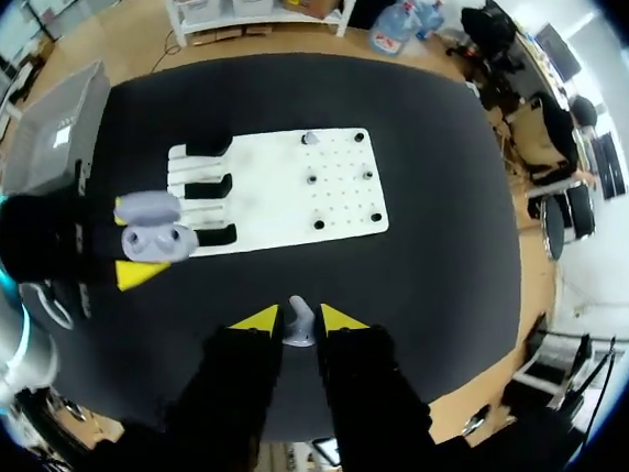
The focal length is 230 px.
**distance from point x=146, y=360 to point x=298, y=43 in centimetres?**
177.7

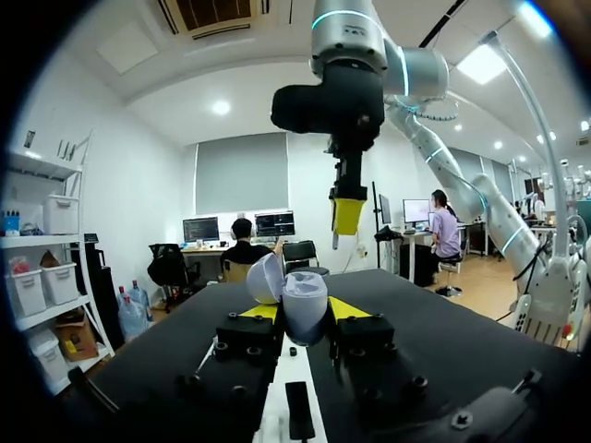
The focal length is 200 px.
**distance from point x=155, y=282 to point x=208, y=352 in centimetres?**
201.5

